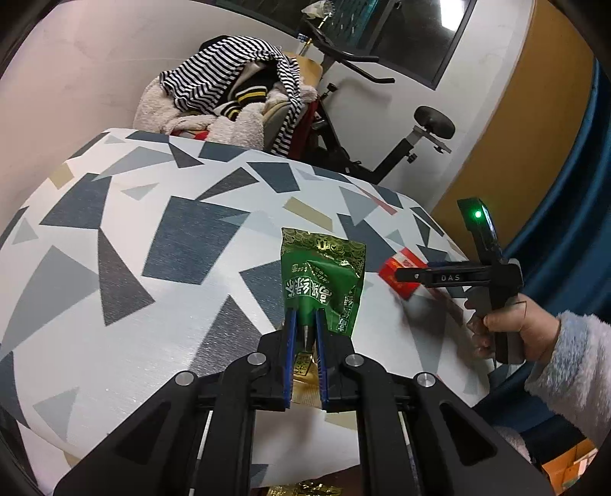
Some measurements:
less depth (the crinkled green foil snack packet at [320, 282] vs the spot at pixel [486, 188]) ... crinkled green foil snack packet at [320, 282]
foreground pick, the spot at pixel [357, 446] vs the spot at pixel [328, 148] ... spot at pixel [357, 446]
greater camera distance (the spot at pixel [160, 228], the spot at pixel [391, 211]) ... spot at pixel [391, 211]
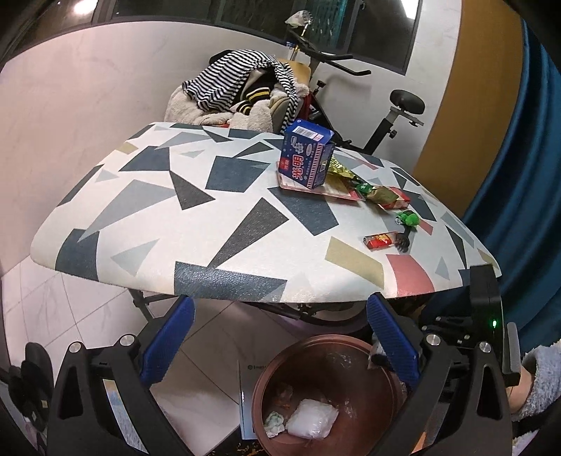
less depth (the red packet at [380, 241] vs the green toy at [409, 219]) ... red packet
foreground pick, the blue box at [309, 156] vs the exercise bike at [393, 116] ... blue box
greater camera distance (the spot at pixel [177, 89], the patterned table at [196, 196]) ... spot at pixel [177, 89]
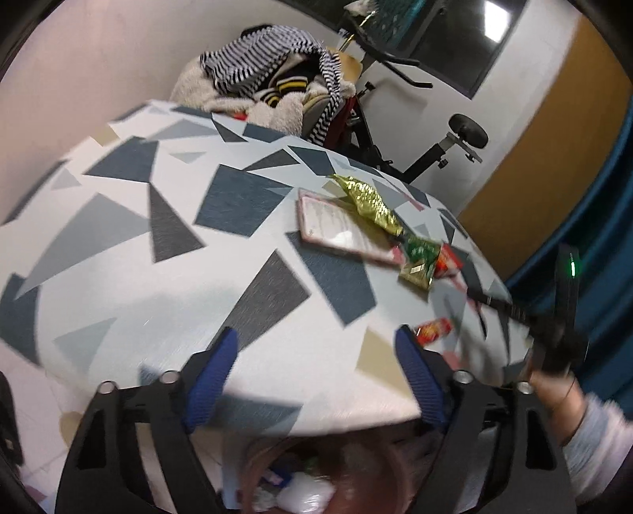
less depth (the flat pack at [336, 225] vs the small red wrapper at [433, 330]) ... small red wrapper
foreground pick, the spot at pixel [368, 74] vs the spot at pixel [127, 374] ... spot at pixel [127, 374]
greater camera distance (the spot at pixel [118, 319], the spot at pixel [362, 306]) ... spot at pixel [362, 306]
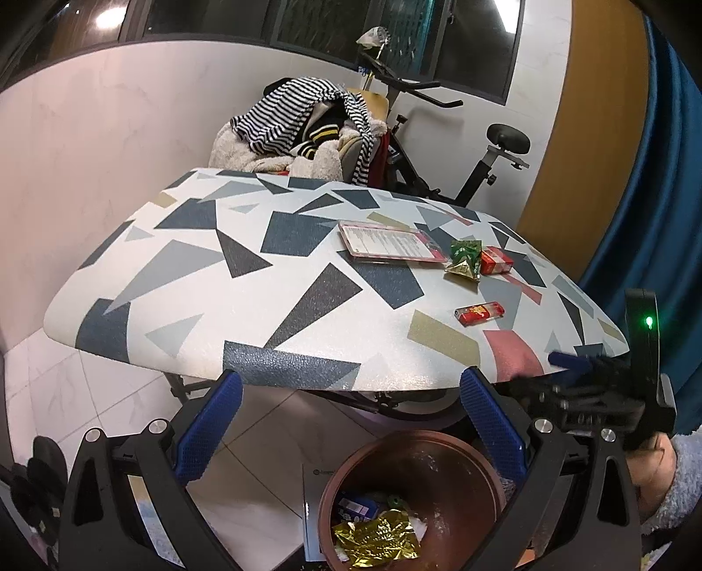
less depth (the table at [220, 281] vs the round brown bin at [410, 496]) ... table
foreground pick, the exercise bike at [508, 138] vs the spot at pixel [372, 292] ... spot at pixel [372, 292]
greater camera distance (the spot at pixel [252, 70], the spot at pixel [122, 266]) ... spot at pixel [252, 70]
